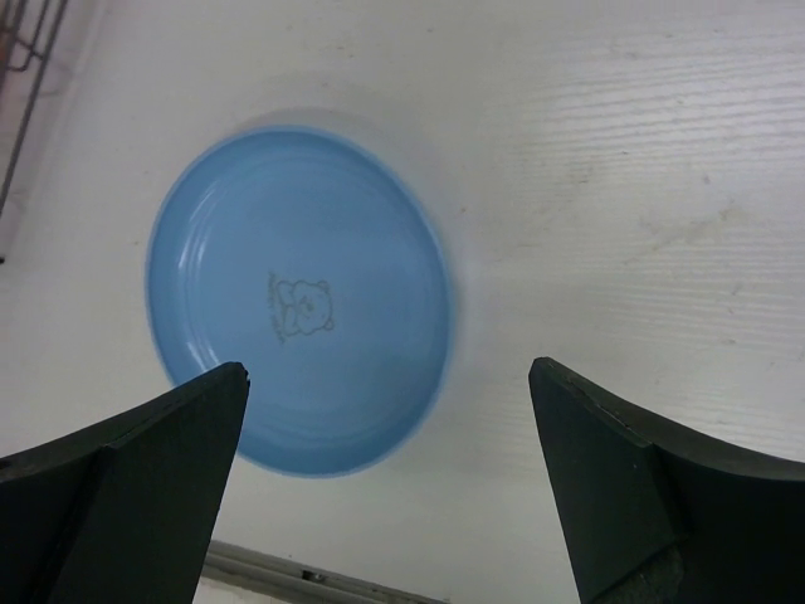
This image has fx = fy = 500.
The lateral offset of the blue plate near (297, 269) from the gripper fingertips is 0.056 metres left.
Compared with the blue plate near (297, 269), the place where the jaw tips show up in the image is lower.
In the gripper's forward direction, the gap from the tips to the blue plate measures 0.117 metres.
